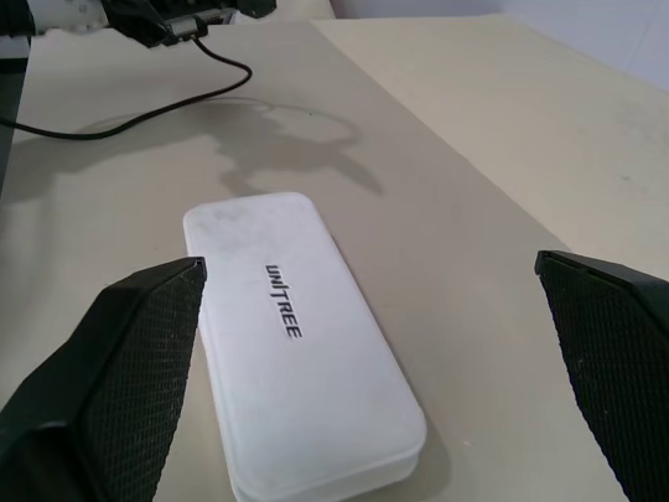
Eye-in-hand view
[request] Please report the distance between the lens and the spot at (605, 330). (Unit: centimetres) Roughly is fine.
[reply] 8 cm, roughly.
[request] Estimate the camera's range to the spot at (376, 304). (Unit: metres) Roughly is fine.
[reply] 0.29 m.
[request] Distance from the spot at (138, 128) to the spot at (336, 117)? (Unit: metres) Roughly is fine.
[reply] roughly 0.19 m
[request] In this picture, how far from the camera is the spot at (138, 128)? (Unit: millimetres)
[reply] Estimated at 431 mm.
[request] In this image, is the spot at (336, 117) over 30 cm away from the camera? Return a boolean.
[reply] true
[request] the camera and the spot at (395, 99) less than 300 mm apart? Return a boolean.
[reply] false
